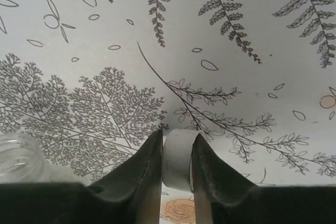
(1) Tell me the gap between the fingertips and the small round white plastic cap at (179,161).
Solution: 17 mm
